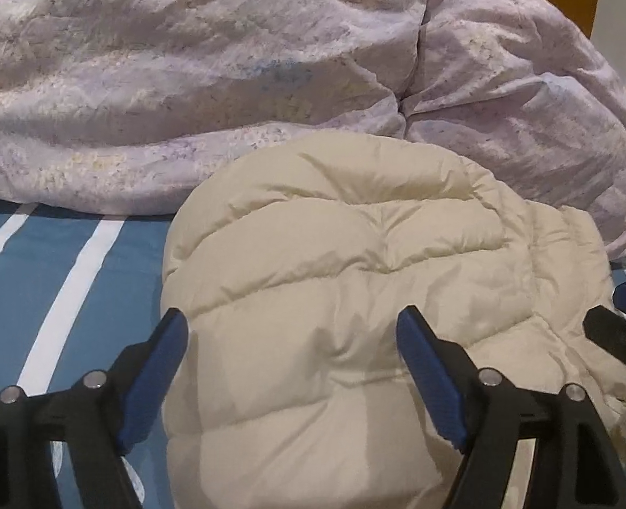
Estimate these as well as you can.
Input: the crumpled lilac duvet near <199, 67> further from lens than pixel <296, 150>
Return a boolean.
Output: True
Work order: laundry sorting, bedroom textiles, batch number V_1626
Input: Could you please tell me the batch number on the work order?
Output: V_1626
Input: Estimate the camera's range to the cream puffer jacket near <348, 308>. Measure in inches. Write numbers in words.
Output: Five inches.
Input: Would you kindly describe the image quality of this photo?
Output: The image is somewhat soft and grainy, with fairly dim indoor lighting.
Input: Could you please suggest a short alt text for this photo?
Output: Gripper over quilted item on bed
Input: Can you tell me whether pixel <285, 8> or pixel <315, 366> is closer to the camera?
Output: Pixel <315, 366>.
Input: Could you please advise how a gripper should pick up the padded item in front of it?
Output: Pinch a fold of the fabric gently and lift slowly so that it doesn't slip or snag.
